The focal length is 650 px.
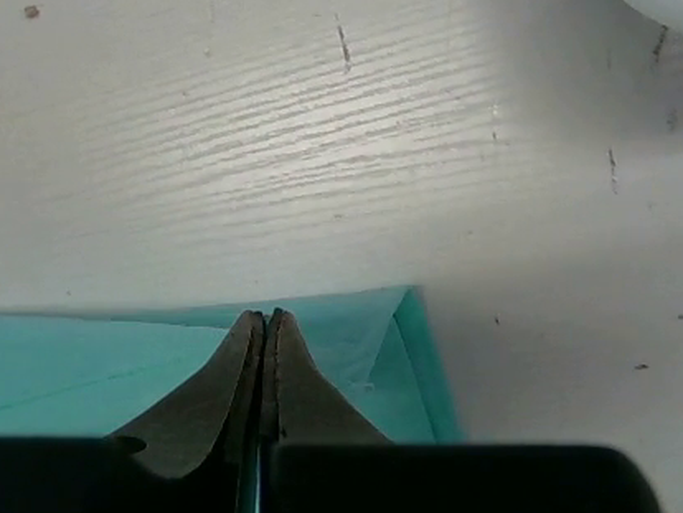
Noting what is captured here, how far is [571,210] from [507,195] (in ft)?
0.073

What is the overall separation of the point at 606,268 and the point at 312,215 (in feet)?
0.344

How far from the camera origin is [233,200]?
244mm

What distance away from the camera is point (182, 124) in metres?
0.245

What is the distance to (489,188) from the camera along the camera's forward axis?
23.3 cm

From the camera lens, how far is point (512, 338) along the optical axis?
0.774 ft

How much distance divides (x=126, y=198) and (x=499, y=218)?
0.142 meters

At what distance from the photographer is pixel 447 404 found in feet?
0.789

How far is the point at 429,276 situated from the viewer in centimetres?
23.8

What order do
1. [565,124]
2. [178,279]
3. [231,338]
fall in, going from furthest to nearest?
[178,279], [565,124], [231,338]

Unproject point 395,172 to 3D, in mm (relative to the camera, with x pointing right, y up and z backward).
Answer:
(19, 30, -237)

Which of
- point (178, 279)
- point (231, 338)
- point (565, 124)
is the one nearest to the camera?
point (231, 338)

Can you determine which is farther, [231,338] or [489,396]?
[489,396]

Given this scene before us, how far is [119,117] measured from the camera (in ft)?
0.812

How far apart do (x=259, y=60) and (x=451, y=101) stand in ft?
0.236

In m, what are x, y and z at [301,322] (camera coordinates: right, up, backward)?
(-0.016, -0.025, -0.244)

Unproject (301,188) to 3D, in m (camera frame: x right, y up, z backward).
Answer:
(-0.015, 0.025, -0.241)

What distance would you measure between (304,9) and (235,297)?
0.363ft

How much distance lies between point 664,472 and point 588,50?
149mm

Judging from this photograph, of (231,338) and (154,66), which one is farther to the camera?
(154,66)

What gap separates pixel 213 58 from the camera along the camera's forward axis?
24.1 centimetres

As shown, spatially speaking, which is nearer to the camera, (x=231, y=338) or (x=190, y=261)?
(x=231, y=338)

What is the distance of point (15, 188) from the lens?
10.04 inches
